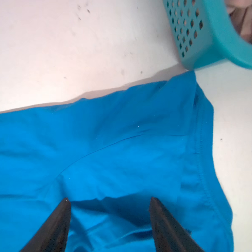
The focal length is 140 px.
Prompt: How do I reposition the tool tip sideways and up or down so it's aimed at the turquoise basket seen at x=242, y=54?
Response: Right 8.6 cm / up 8.5 cm

Prompt: Can you tell how far the turquoise basket seen at x=242, y=54 is from the camera?
Response: 8.9 cm

